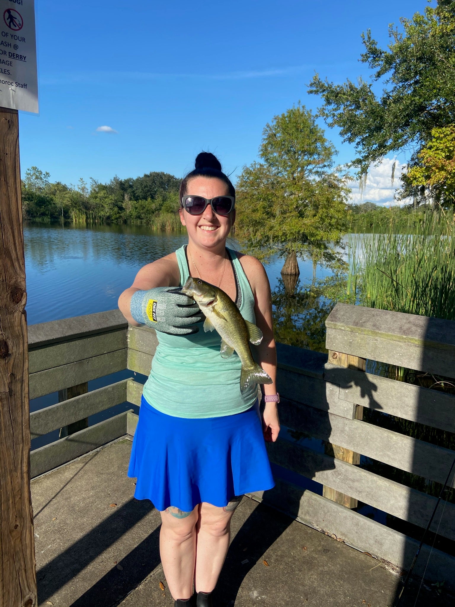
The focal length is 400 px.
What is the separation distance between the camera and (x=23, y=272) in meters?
1.43

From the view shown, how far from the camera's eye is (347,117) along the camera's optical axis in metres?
23.9

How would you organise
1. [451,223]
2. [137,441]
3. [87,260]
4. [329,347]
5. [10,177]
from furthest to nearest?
[87,260]
[451,223]
[329,347]
[137,441]
[10,177]

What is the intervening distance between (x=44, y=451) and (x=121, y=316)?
4.16ft

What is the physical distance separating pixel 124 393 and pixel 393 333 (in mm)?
2553

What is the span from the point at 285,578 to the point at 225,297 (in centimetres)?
194

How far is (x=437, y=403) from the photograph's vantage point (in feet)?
7.41

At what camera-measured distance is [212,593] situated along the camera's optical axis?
7.60 ft

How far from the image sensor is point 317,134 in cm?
2992

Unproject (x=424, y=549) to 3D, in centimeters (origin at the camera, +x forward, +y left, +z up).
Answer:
(237, -117, -146)

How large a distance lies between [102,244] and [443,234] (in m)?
27.2

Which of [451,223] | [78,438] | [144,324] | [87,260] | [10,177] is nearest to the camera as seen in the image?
[10,177]

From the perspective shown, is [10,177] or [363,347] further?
[363,347]

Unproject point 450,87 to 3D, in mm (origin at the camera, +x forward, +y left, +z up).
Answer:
(19891, -11091, 10774)

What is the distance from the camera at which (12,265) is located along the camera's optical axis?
1.40 m

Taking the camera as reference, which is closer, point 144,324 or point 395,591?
point 144,324

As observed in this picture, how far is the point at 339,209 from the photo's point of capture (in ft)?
88.7

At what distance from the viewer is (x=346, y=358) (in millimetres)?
2574

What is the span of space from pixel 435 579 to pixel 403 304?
149 inches

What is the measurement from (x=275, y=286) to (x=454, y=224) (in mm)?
19211

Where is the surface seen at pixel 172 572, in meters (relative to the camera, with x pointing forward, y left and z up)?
(2.08, 0.29, -1.40)

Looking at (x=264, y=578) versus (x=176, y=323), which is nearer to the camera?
(x=176, y=323)

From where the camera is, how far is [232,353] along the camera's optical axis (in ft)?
6.44
